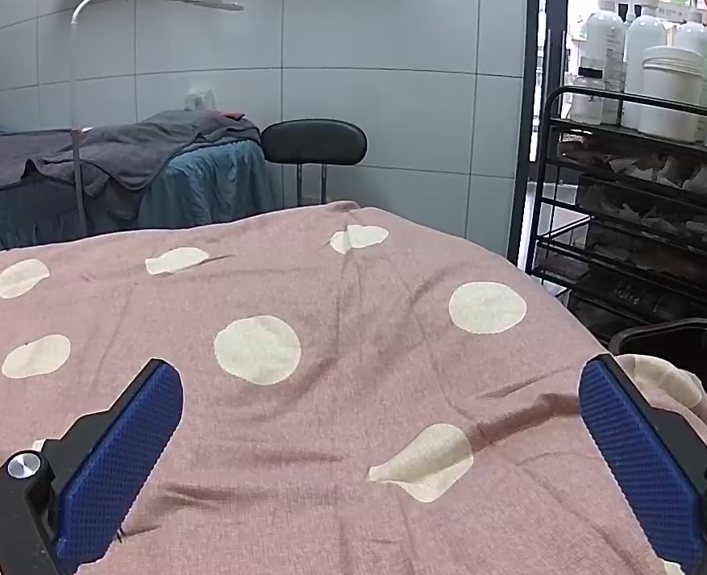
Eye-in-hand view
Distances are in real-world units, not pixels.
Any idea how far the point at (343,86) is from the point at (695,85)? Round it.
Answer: 40 inches
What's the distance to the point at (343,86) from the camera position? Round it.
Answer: 55 inches
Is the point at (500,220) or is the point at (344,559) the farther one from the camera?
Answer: the point at (500,220)
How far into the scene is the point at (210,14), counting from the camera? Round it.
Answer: 55 inches
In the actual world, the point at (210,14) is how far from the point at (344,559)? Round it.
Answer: 64 inches
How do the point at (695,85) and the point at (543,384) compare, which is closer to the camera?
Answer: the point at (543,384)
